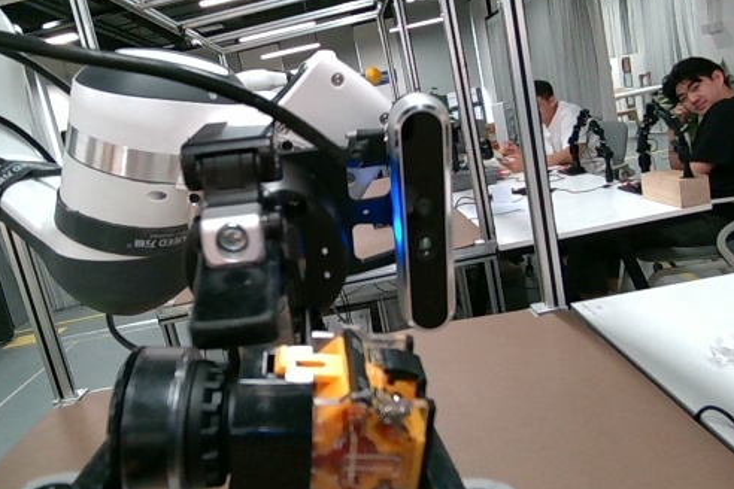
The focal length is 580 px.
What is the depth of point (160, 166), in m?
0.291
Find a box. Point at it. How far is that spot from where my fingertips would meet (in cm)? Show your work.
Where the fingertips would meet: at (283, 442), depth ≈ 16.4 cm
Box: at (664, 185), depth ≈ 201.0 cm
Forward = object depth − fingertip depth = 201.0 − 16.4 = 184.6 cm
Right of the fingertips ≈ 121.5 cm
Down from the fingertips ≈ -22.3 cm
Straight-line distance = √(forward² + right² + down²) = √(184.6² + 121.5² + (-22.3)²) = 222.1 cm
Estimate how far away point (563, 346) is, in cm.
109.8
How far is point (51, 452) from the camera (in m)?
1.098
